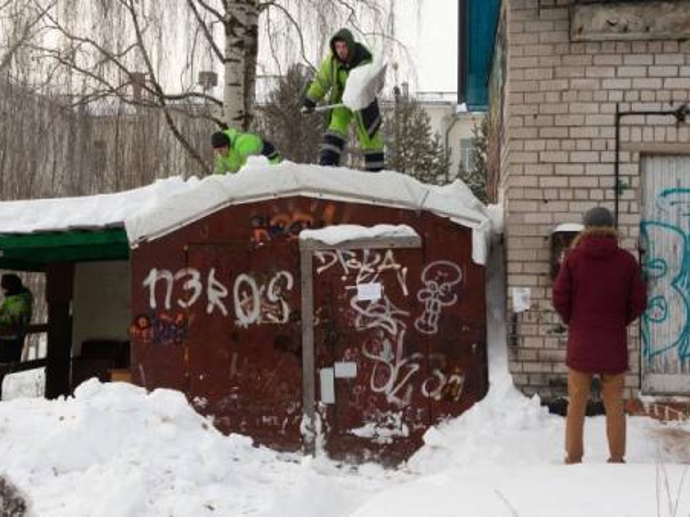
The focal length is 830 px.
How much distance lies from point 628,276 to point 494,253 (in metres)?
2.36

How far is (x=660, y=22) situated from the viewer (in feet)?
22.1

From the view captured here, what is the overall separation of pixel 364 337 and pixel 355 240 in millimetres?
807

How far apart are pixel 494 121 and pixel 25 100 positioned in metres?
8.87

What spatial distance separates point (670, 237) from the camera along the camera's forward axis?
6.78 metres

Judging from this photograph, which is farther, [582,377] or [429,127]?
[429,127]

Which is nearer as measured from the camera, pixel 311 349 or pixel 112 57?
pixel 311 349

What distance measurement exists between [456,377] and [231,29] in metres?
6.54

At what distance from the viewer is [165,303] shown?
7169 mm

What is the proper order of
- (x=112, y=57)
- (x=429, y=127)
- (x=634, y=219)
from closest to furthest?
(x=634, y=219), (x=112, y=57), (x=429, y=127)

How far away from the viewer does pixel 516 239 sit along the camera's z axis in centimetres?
692

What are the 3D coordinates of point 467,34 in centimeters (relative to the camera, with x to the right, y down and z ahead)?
(167, -305, 1130)

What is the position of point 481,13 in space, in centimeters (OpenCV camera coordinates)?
(171, -308, 1041)

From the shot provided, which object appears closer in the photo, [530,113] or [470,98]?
[530,113]

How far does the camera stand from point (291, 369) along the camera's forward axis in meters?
6.99

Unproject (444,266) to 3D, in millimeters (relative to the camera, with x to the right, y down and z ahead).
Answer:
(824, 70, 6872)

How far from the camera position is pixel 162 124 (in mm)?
17129

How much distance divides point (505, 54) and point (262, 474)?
191 inches

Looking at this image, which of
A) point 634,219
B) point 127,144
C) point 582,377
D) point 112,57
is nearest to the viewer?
point 582,377

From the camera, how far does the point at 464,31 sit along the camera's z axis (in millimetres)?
11143

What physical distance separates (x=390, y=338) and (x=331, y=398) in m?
0.70

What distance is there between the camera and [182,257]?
714 centimetres

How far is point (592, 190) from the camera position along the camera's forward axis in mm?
6818
